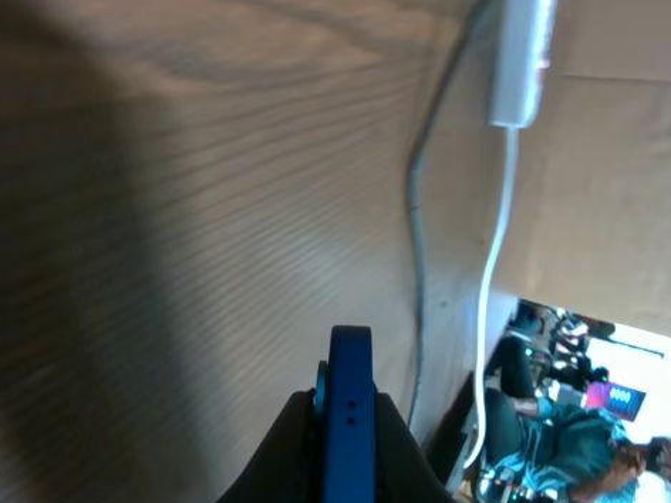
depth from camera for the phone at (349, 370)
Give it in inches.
Seen from the camera, the phone at (349, 370) lies at a depth of 3.2in.
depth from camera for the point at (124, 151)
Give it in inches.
Seen from the camera, the point at (124, 151) lies at a depth of 4.1in.
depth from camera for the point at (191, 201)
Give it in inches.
Seen from the camera, the point at (191, 201) lies at a depth of 4.9in.
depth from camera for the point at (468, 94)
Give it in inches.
Seen from the camera, the point at (468, 94) lies at a depth of 12.5in.
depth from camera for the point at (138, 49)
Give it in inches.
Seen from the camera, the point at (138, 49) lies at a depth of 4.0in.
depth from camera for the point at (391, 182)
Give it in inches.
Seen from the camera, the point at (391, 182) lies at a depth of 9.4in.
